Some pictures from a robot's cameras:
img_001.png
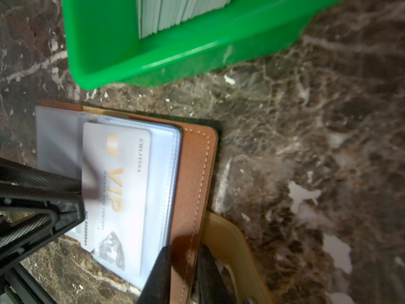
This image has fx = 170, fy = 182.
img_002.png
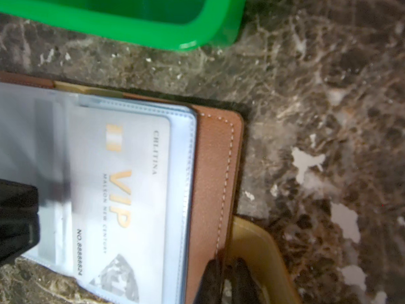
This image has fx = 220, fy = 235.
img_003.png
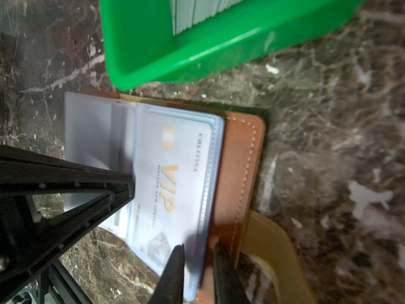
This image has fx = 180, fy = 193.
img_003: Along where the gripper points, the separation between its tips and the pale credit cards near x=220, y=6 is forty millimetres.
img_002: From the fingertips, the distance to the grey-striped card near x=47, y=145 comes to one hundred five millimetres.
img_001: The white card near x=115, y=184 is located fifty-five millimetres from the end effector's fingertips.
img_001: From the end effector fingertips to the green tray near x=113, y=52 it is one hundred four millimetres.
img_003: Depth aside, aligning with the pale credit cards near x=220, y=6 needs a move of twelve millimetres to the right and one hundred six millimetres up.
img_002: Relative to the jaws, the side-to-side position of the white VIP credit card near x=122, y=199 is forty-five millimetres to the left.
